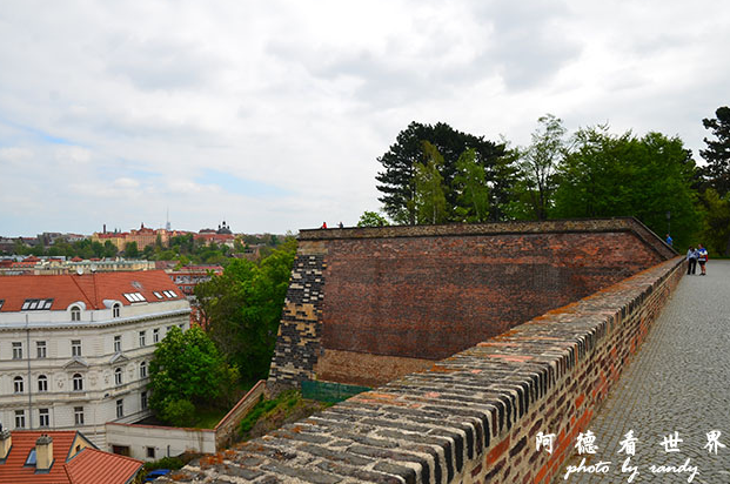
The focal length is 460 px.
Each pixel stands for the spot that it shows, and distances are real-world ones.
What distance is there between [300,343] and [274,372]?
5.95 ft

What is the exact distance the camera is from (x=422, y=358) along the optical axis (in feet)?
52.7

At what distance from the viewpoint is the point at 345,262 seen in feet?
59.3

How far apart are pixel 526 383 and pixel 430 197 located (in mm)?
28739

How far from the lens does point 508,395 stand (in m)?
2.34

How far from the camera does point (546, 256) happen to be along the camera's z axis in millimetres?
14359

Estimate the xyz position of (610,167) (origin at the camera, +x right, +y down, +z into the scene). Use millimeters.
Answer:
(13842, -4202, 25660)

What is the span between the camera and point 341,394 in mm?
17276

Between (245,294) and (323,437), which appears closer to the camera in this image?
(323,437)

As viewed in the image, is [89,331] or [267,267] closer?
[89,331]

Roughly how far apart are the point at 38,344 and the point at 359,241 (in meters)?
18.7

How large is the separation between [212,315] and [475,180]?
20.1 metres

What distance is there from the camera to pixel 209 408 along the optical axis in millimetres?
26598

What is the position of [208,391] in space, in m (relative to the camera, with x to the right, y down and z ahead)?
(-8.63, 8.28, 25.32)

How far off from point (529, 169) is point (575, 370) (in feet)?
91.8

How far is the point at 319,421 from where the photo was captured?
2.14 meters

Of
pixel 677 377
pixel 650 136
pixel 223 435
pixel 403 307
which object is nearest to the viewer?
pixel 677 377

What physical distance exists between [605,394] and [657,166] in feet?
91.1

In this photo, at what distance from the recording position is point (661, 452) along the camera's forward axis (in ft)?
10.9

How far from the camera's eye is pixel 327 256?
18.6m

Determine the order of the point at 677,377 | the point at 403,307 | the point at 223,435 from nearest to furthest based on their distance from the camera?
the point at 677,377, the point at 403,307, the point at 223,435

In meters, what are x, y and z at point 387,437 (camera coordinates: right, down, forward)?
(0.09, 0.81, 1.88)

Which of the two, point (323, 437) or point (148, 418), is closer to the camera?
point (323, 437)
